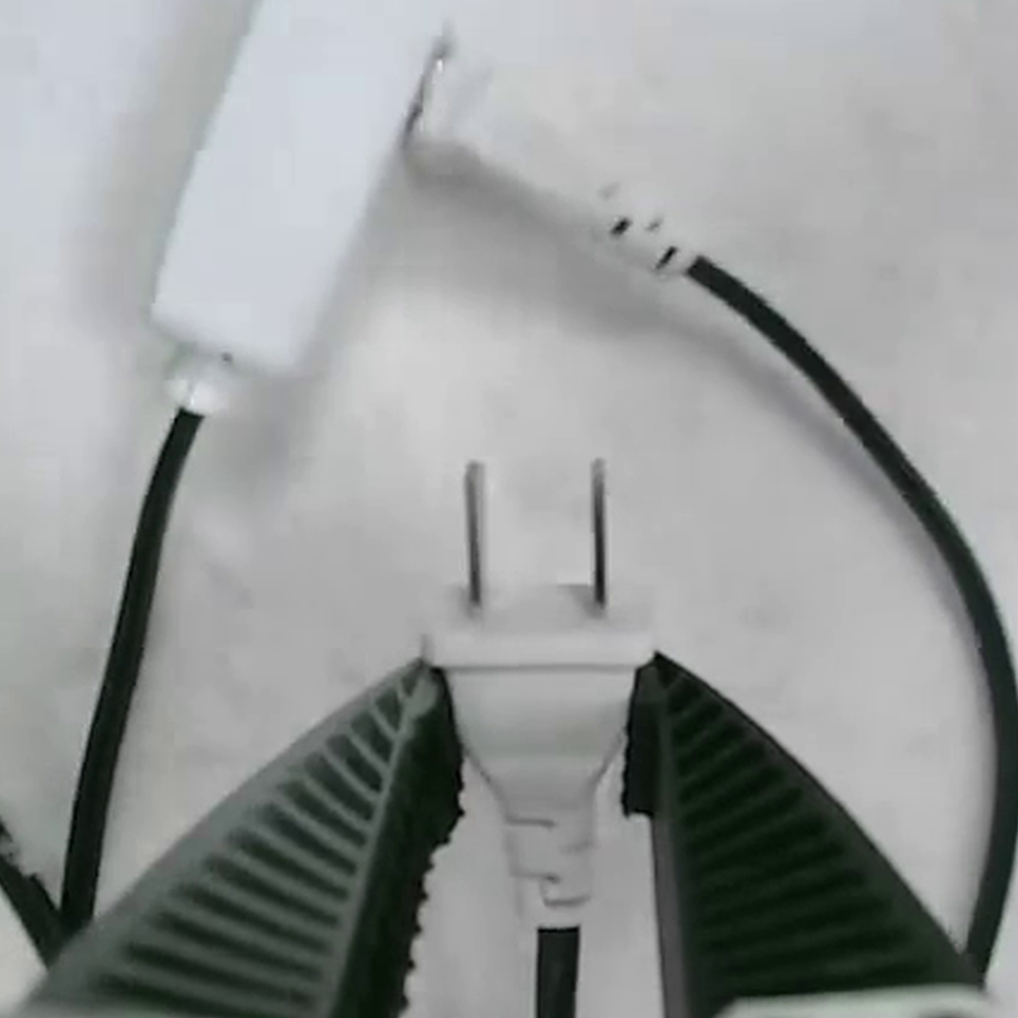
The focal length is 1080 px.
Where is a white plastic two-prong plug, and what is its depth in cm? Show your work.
Pixel: (538, 660)
Endpoints: (425, 659), (627, 709)
Apparent span = √((627 − 425)² + (709 − 659)²) = 208 px
Actual span ≈ 2.3 cm
Depth = focal length × actual span / apparent span = 1080 × 2.3 / 208 = 11.9 cm
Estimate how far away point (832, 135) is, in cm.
15.0
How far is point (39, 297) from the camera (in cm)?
15.2
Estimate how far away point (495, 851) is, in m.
0.166
